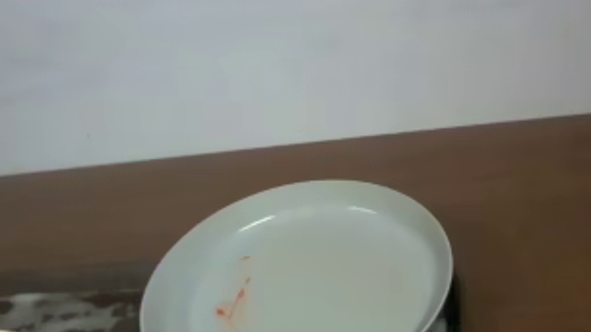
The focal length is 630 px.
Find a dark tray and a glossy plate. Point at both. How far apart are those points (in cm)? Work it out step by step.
Dark tray: pixel (70, 307), depth: about 43.3 cm
Glossy plate: pixel (299, 288), depth: about 39.9 cm
Difference in the image plane: about 16.4 cm
Depth difference = 43.3 - 39.9 = 3.4 cm
Distance = sqrt(difference in the image plane^2 + depth difference^2) = sqrt(16.4^2 + 3.4^2) = 16.7 cm
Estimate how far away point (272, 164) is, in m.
0.605
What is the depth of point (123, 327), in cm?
40.7
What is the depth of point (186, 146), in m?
0.648
